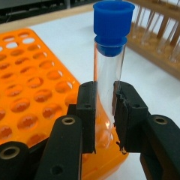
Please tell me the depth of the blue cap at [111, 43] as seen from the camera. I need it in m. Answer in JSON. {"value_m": 0.063}
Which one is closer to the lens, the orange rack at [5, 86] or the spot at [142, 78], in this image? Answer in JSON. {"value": "orange rack at [5, 86]"}
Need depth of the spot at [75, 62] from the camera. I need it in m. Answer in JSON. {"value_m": 0.280}
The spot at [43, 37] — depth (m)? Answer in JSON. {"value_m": 0.337}
